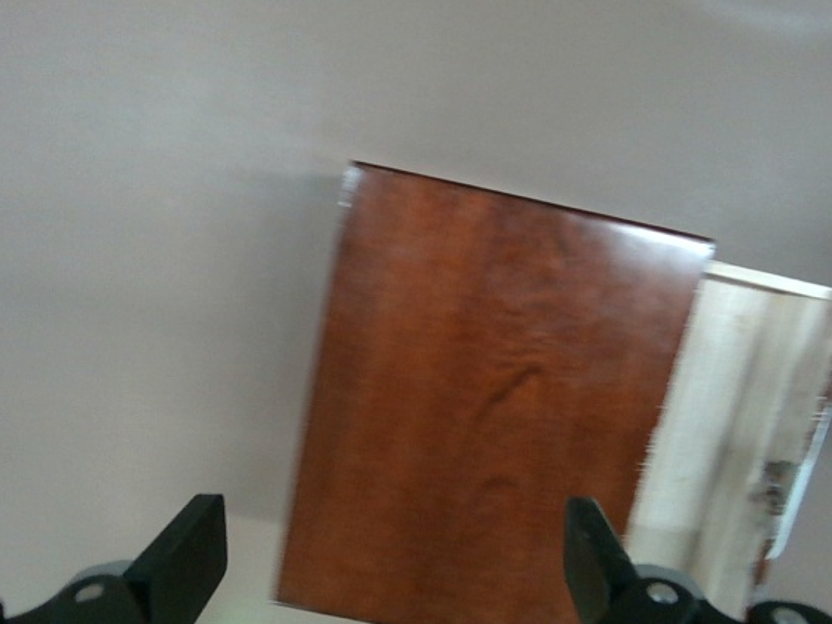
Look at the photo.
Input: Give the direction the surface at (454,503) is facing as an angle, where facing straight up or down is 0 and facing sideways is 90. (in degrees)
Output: 0°
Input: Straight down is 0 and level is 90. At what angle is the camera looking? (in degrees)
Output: 10°
